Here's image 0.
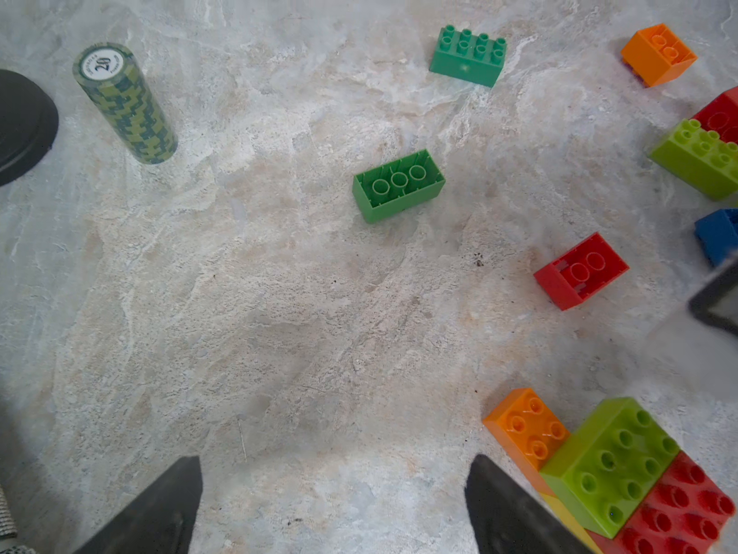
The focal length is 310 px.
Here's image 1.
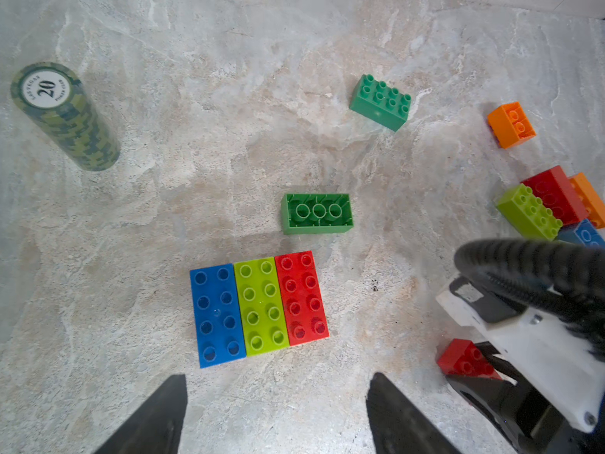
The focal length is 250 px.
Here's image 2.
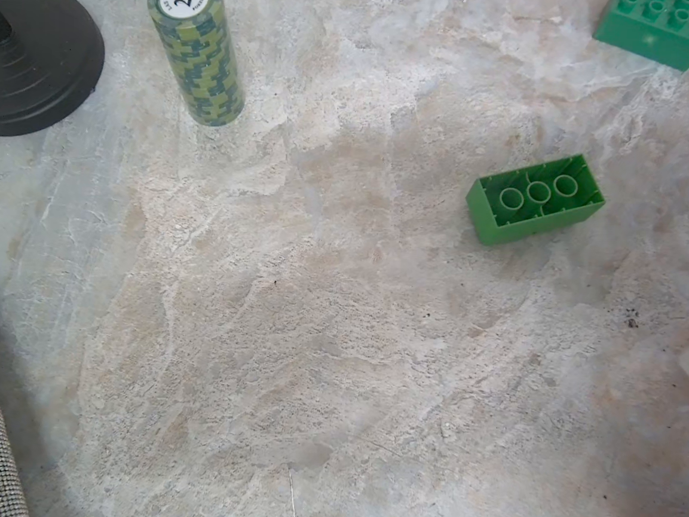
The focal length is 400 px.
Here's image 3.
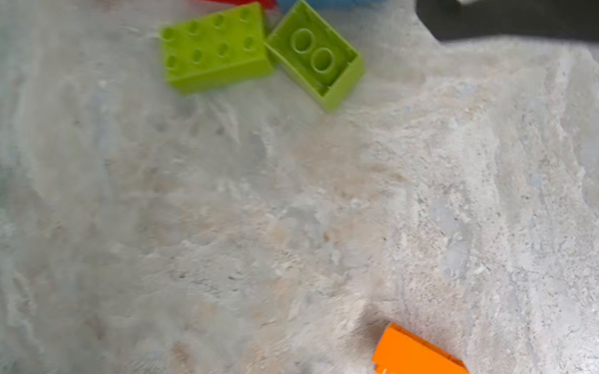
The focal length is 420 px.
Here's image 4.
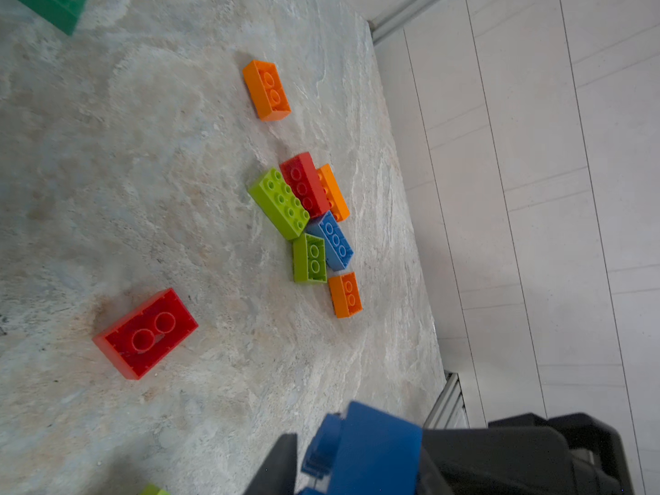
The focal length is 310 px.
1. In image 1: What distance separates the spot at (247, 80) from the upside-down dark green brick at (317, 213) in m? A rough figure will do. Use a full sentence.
Going straight from the spot at (247, 80) to the upside-down dark green brick at (317, 213) covers 0.16 m.
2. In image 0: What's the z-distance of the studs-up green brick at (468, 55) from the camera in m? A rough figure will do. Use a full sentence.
The studs-up green brick at (468, 55) lies at roughly 0.30 m from the camera.
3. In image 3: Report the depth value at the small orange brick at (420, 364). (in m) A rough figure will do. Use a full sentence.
In camera coordinates, the small orange brick at (420, 364) has a depth of 0.20 m.
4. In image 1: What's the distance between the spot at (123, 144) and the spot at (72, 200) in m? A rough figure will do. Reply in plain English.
Straight-line distance, the spot at (123, 144) to the spot at (72, 200): 0.06 m.
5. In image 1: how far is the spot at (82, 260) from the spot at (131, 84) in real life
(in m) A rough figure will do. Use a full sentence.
From the spot at (131, 84) to the spot at (82, 260) it is 0.16 m.
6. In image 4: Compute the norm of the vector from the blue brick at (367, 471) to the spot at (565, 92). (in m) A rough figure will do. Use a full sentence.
A straight line from the blue brick at (367, 471) to the spot at (565, 92) would be 0.65 m long.
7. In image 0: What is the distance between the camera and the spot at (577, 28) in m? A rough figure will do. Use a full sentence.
In camera coordinates, the spot at (577, 28) has a depth of 0.36 m.
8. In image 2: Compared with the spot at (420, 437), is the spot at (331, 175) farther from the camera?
yes
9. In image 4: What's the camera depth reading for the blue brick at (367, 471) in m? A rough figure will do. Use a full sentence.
The camera is separated from the blue brick at (367, 471) by 0.07 m.
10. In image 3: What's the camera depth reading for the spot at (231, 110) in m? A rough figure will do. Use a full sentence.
The range from the camera to the spot at (231, 110) is 0.28 m.
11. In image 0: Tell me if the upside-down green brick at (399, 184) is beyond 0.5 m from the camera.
no
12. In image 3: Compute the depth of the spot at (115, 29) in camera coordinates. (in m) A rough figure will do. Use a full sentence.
In camera coordinates, the spot at (115, 29) has a depth of 0.32 m.
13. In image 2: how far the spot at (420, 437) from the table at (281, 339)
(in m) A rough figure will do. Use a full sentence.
The spot at (420, 437) and the table at (281, 339) sit about 0.09 m from each other.
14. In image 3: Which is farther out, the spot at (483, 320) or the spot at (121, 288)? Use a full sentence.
Comparing the spot at (483, 320) with the spot at (121, 288), the object at greater depth is the spot at (121, 288).
